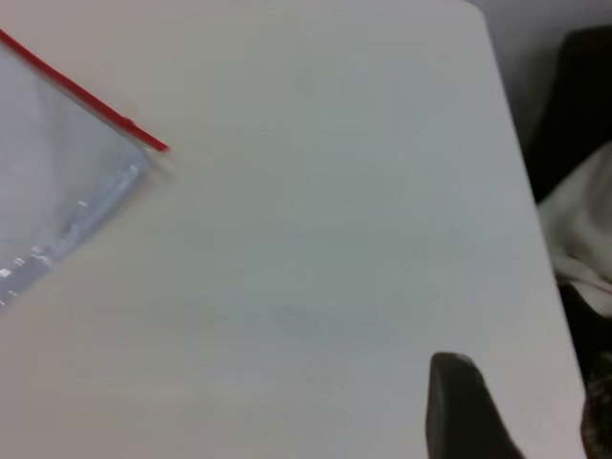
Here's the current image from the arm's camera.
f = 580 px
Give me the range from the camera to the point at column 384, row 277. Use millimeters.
527 millimeters
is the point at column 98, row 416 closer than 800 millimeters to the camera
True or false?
true
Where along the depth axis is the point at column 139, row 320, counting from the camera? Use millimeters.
486 millimeters
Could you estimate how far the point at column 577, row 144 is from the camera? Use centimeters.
83 centimeters
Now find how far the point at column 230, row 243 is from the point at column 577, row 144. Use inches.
22 inches
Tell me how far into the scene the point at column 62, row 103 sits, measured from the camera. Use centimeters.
60 centimeters
